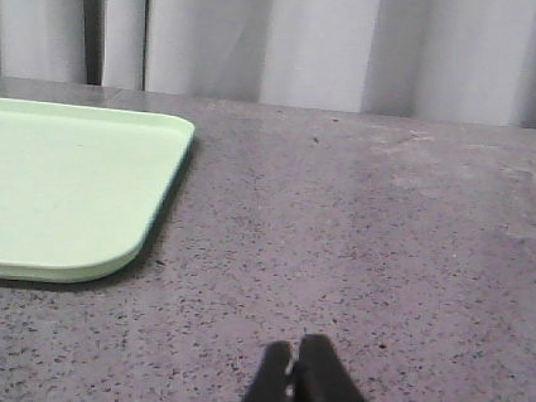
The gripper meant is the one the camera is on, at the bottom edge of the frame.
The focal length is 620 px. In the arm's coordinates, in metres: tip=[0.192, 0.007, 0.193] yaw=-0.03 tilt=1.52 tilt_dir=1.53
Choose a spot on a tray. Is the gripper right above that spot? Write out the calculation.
Tray: pixel (14, 189)
Going straight down, the gripper lands: below the picture
Gap right in the picture ≈ -0.174 m
Gap up in the picture ≈ 0.269 m
Picture right, in the arm's axes = (cos(yaw), sin(yaw)) = (cos(-0.03), sin(-0.03)) = (1.000, -0.030)
Picture up, in the arm's axes = (-sin(yaw), cos(yaw)) = (0.030, 1.000)
Move = gap right * picture right + gap up * picture up = -0.174 * (1.000, -0.030) + 0.269 * (0.030, 1.000) = (-0.166, 0.274) m
New position = tip + move = (0.192, 0.007) + (-0.166, 0.274) = (0.026, 0.281) m
Distance to move = sqrt((-0.166)^2 + 0.274^2) = 0.320 m
Lined up (within 0.02 m)? 0.320 >= 0.02, so no
